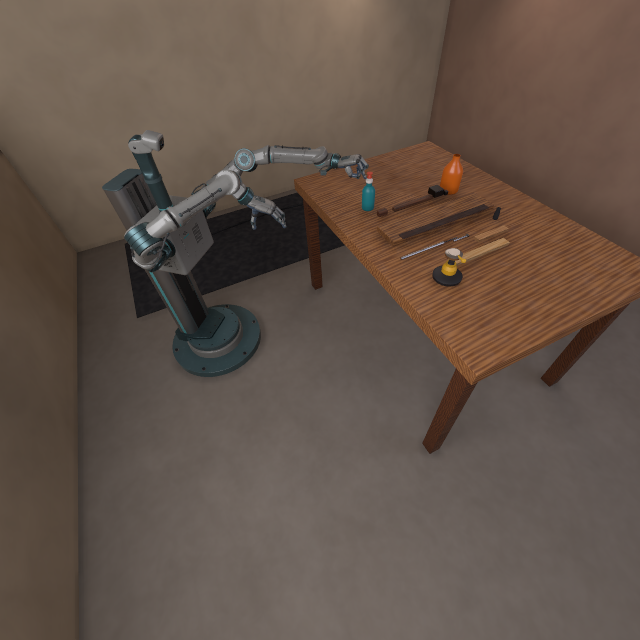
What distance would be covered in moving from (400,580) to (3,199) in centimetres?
285.7

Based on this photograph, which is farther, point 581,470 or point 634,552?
point 581,470

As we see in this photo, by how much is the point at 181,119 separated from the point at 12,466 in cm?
241.1

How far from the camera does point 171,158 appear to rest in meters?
2.691

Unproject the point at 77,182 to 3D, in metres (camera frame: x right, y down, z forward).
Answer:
(-1.797, -1.019, 2.525)

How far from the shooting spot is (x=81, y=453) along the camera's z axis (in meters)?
1.725

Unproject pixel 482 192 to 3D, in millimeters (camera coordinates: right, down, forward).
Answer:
(794, -623, 1665)

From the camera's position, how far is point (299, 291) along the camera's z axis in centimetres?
240.2

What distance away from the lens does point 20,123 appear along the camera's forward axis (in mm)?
2179

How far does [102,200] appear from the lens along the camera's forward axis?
8.781ft

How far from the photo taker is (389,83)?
3.054m

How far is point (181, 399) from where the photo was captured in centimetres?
189.5

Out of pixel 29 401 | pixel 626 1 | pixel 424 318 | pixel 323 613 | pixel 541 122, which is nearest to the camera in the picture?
pixel 424 318

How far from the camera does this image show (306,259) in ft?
8.622

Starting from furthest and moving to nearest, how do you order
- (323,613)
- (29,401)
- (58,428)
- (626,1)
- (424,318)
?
1. (626,1)
2. (58,428)
3. (29,401)
4. (323,613)
5. (424,318)

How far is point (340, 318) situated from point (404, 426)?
794 millimetres

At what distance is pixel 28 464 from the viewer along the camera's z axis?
1363mm

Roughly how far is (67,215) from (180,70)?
4.525ft

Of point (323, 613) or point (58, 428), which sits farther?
point (58, 428)

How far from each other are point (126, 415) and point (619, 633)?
7.464 feet

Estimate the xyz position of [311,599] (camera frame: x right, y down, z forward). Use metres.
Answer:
(-0.032, 1.067, 1.301)

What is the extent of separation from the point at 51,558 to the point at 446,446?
1690 mm

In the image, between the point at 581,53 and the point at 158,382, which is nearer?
the point at 158,382
